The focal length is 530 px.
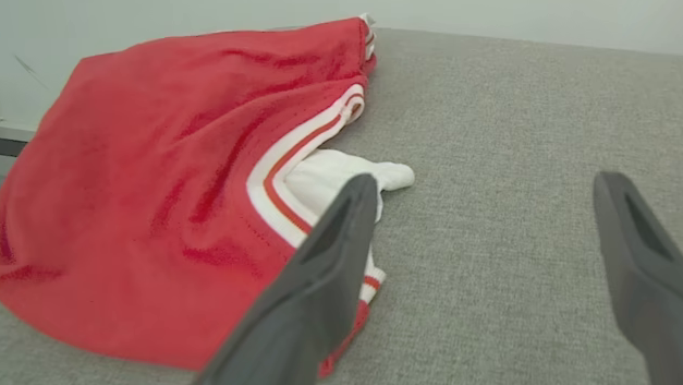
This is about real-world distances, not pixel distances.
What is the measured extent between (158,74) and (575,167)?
0.735ft

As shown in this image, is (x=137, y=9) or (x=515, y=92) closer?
(x=515, y=92)

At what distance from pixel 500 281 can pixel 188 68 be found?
0.202 metres

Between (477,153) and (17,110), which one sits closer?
(477,153)

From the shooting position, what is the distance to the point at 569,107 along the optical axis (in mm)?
305

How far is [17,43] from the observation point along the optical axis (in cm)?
86.7

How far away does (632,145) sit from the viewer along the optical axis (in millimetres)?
262

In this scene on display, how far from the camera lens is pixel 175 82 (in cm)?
30.1

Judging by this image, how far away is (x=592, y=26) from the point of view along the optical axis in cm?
53.8

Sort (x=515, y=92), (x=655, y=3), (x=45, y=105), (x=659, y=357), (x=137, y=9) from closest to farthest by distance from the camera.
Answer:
(x=659, y=357)
(x=515, y=92)
(x=655, y=3)
(x=137, y=9)
(x=45, y=105)

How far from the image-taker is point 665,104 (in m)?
0.296

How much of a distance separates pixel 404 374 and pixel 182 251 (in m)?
0.103

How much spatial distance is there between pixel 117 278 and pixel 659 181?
0.800ft

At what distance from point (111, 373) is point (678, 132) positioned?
294mm

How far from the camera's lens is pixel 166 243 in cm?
23.8

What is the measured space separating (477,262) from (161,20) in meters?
0.653

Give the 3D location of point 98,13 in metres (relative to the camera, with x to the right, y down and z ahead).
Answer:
(-0.311, -0.237, 0.782)

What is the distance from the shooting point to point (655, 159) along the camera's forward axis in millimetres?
250

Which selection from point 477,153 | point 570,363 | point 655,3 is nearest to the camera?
point 570,363

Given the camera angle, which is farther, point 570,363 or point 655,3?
point 655,3

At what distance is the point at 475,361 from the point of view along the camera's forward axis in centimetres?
18.8

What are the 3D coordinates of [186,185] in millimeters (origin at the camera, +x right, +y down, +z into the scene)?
(-64, -3, 253)

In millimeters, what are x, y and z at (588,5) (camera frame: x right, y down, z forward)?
(267, -206, 529)
